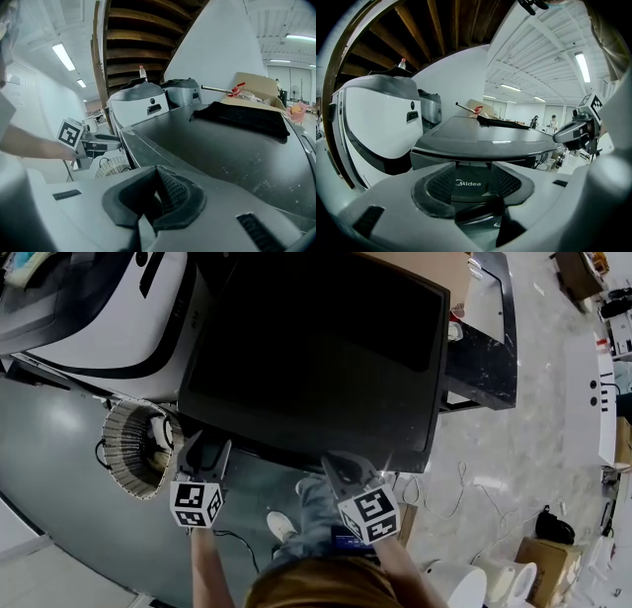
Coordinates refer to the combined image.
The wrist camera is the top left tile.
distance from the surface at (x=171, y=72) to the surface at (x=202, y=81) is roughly 67.4cm
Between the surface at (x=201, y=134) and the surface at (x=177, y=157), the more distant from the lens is the surface at (x=201, y=134).
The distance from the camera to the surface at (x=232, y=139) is 16.1cm.
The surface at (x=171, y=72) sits 156.1cm from the camera.
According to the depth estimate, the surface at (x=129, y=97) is 61.9cm from the camera.
